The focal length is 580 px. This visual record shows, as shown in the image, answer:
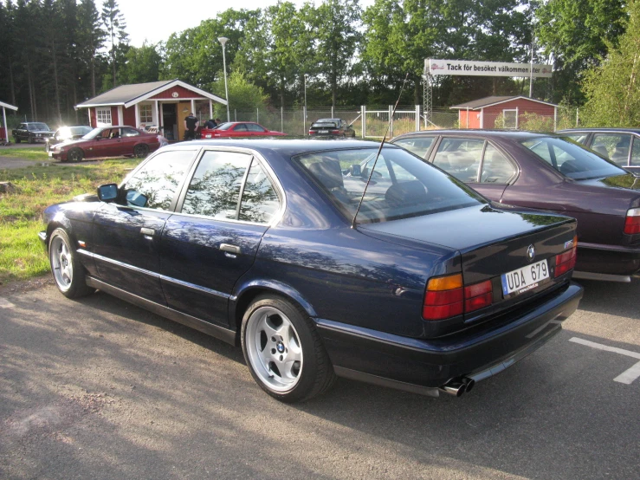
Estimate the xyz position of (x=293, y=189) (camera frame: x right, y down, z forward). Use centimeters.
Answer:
(-16, -31, 349)

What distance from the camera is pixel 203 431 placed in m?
3.16

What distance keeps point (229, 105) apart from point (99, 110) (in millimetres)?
11369

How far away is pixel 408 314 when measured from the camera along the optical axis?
9.30ft

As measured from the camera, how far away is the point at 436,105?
219 feet

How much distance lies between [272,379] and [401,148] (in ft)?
6.67

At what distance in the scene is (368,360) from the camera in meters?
3.00

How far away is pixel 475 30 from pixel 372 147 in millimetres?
64850

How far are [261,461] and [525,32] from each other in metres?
67.8

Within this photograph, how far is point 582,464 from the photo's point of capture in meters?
2.78

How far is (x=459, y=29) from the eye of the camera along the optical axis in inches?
2464

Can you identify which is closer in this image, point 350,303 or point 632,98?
point 350,303

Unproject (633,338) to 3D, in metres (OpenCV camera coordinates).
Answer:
(2.43, 0.76, 4.45)

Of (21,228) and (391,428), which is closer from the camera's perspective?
(391,428)

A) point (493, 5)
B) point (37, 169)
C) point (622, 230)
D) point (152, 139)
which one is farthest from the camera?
point (493, 5)

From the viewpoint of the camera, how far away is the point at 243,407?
3.44 m

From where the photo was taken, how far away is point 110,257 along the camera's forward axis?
468 centimetres

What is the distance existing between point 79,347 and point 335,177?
2.40 metres

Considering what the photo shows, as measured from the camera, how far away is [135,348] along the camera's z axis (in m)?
4.36

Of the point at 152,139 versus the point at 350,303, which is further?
the point at 152,139

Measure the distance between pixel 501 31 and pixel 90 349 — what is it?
217ft

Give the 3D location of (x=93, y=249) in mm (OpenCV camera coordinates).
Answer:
(-1935, 85, 4906)

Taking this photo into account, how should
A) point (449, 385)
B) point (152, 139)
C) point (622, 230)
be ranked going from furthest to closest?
point (152, 139), point (622, 230), point (449, 385)
